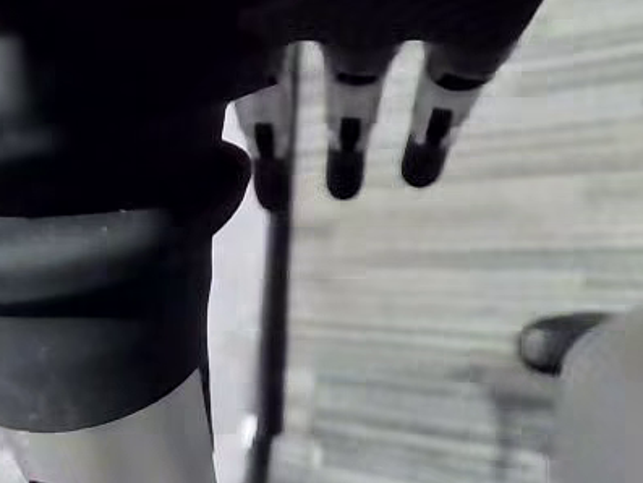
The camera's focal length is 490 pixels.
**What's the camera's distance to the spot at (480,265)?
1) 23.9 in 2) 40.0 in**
1

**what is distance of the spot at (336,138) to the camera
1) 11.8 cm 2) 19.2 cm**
1

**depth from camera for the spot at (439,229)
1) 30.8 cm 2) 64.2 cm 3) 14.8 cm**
2

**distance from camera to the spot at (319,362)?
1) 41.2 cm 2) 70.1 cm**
2

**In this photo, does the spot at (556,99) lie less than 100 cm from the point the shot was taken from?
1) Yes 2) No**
1

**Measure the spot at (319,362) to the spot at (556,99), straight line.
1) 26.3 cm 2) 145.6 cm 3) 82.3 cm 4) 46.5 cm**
4

